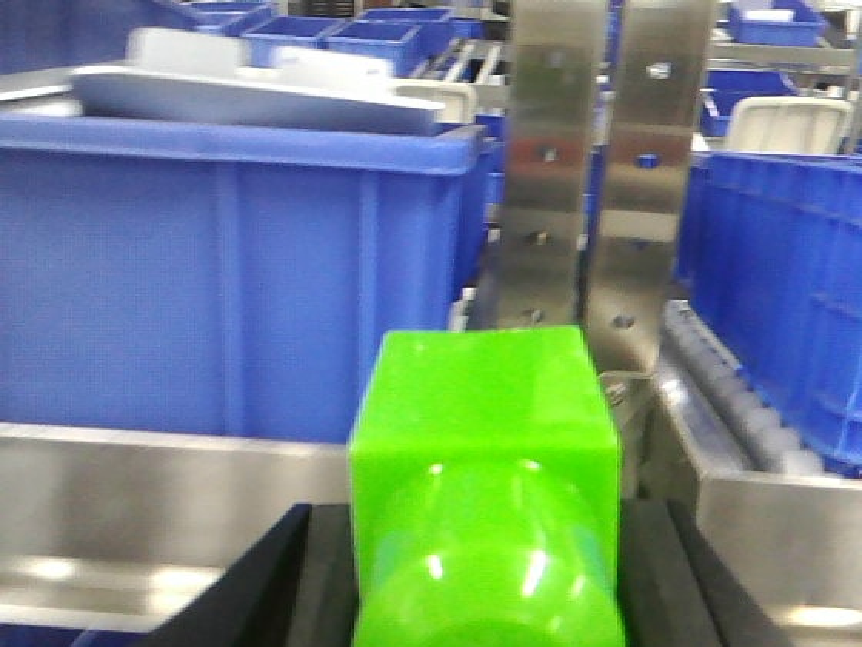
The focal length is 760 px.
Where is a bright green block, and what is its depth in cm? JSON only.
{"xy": [490, 638], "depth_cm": 7.8}
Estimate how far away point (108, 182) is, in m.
0.341
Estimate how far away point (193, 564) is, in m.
0.385
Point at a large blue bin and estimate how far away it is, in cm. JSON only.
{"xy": [207, 278], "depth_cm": 35.5}
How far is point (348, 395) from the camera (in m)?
0.372
